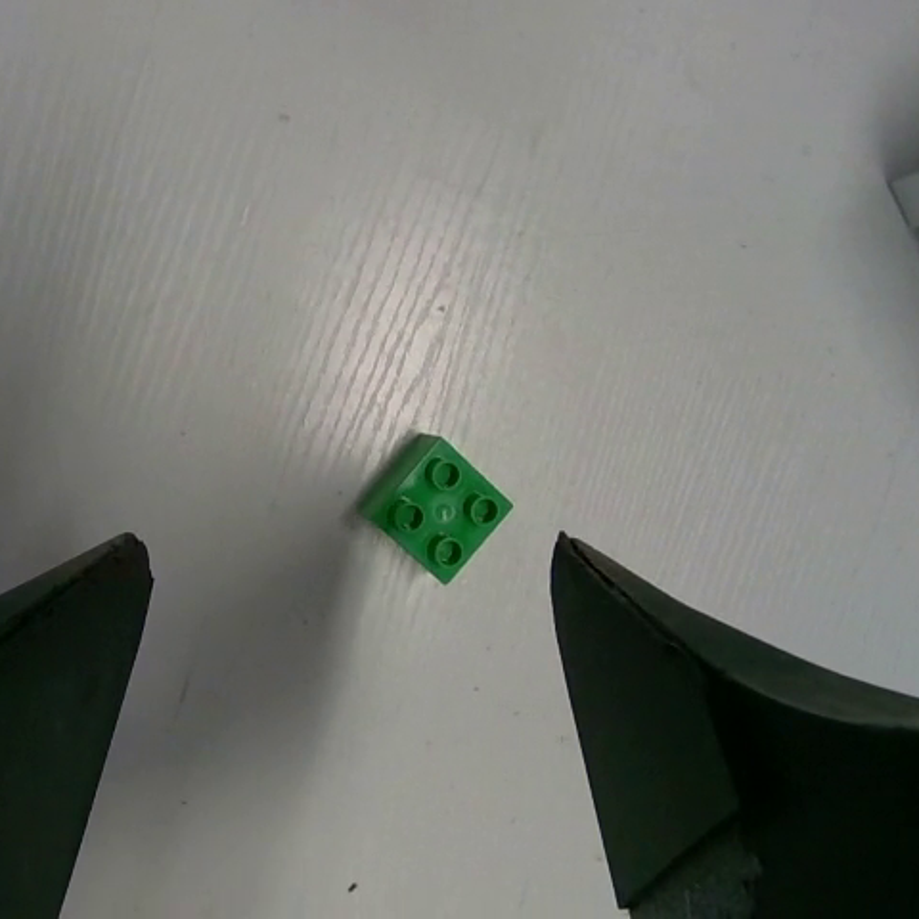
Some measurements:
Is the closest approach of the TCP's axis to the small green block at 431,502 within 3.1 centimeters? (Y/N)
N
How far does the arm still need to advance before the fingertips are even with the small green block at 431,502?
It's 4.9 centimeters.
